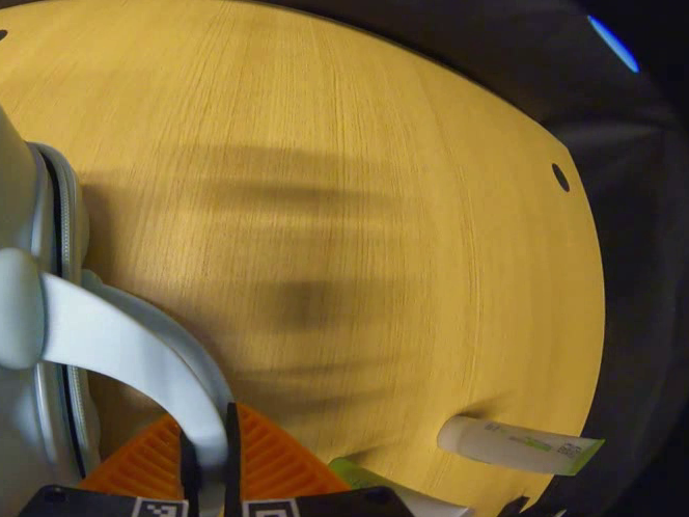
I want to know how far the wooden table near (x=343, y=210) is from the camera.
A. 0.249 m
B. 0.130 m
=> A
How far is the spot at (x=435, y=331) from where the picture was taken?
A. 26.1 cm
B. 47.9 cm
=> A
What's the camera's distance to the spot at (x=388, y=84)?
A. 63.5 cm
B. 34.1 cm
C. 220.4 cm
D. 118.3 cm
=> B
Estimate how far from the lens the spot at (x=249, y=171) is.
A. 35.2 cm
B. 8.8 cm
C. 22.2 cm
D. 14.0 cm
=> C
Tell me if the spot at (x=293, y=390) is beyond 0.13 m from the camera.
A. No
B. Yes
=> B
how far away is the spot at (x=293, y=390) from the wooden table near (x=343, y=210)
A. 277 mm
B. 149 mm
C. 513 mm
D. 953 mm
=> B
